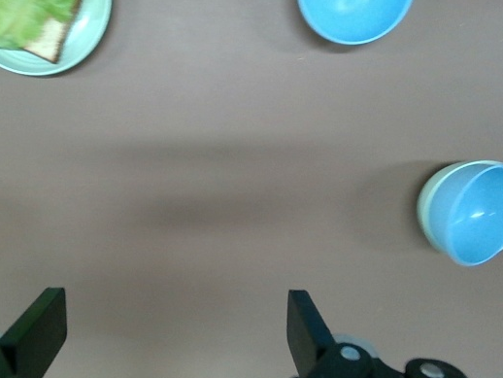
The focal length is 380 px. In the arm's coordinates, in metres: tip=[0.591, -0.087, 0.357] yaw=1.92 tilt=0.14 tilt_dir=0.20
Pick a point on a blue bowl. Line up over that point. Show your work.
Blue bowl: pixel (465, 188)
Spot straight below the gripper: (199, 141)
Error right in the picture ≈ 0.323 m
Error up in the picture ≈ -0.047 m
Picture right, in the arm's axes = (cos(yaw), sin(yaw)) = (cos(1.92), sin(1.92)) = (-0.342, 0.940)
Picture up, in the arm's axes = (-sin(yaw), cos(yaw)) = (-0.940, -0.342)
Move = error right · picture right + error up · picture up = 0.323 · (-0.342, 0.940) + (-0.047) · (-0.940, -0.342) = (-0.066, 0.320) m
New position = tip + move = (0.591, -0.087) + (-0.066, 0.320) = (0.525, 0.233) m
Length of the move = √((-0.066)² + 0.320²) = 0.327 m
Lined up to begin with (within 0.02 m)? 0.327 ≥ 0.02, so no
